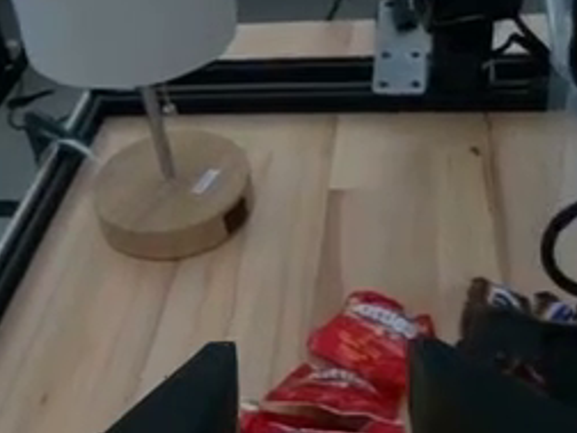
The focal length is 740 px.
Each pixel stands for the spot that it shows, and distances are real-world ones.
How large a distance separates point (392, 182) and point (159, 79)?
25.0 centimetres

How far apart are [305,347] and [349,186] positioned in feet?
0.594

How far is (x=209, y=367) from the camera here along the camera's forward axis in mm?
93

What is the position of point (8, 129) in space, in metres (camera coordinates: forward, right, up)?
(2.327, -0.896, 0.277)

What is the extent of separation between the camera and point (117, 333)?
560mm

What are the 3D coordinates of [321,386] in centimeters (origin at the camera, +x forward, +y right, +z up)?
(46.7, 2.0, -10.7)

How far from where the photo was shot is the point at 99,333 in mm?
562

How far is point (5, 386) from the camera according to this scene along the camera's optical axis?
1.744 feet

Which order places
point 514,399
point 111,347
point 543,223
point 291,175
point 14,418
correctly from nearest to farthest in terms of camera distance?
point 514,399 → point 14,418 → point 111,347 → point 543,223 → point 291,175

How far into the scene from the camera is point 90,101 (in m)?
0.774

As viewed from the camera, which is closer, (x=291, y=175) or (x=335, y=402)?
(x=335, y=402)

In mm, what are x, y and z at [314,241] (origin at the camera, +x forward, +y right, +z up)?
(618, 21, -21)

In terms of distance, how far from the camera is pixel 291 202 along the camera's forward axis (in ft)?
2.151

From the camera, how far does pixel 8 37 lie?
2582 millimetres

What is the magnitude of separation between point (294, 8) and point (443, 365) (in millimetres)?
2701

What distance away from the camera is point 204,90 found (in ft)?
2.543

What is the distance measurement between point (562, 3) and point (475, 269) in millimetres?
232

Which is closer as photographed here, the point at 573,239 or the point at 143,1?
the point at 143,1

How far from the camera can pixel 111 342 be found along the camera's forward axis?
0.555 metres

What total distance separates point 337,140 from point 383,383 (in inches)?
11.37

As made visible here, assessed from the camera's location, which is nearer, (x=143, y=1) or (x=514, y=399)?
(x=514, y=399)

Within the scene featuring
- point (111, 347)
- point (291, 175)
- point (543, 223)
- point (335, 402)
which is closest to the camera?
point (335, 402)

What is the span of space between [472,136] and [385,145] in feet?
0.263
